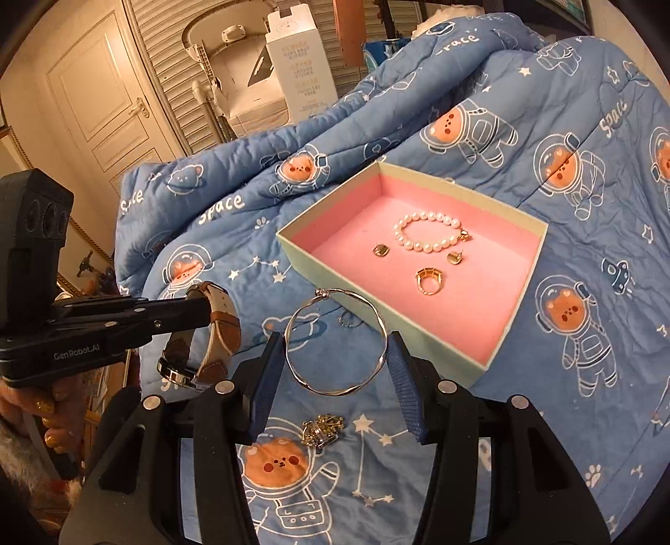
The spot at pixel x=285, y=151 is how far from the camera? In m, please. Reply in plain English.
Looks like 0.326 meters.
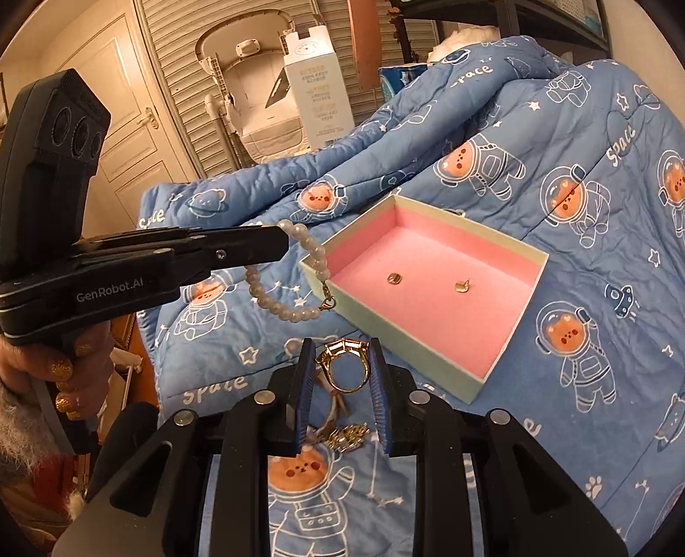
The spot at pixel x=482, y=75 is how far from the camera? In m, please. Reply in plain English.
Looks like 0.260 meters.
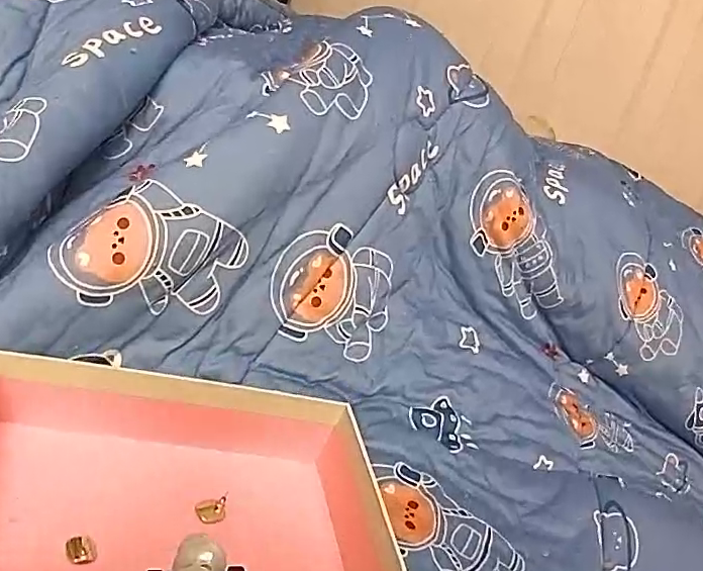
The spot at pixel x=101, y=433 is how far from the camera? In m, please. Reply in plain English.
Looks like 0.305 meters.
